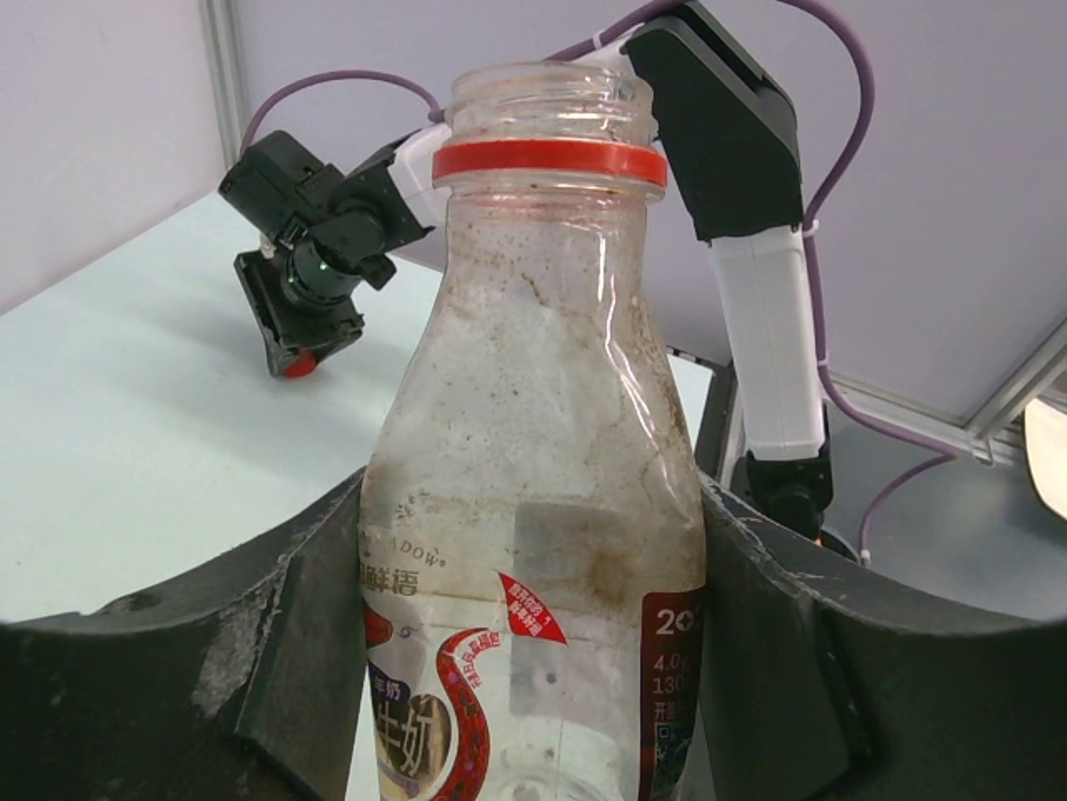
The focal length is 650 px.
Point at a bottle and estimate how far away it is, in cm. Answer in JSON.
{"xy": [530, 524], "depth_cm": 10.6}
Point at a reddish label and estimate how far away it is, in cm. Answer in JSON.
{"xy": [672, 616], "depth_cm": 11.2}
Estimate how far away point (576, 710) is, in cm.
11.0
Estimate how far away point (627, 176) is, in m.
0.111
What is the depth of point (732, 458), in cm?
68.4
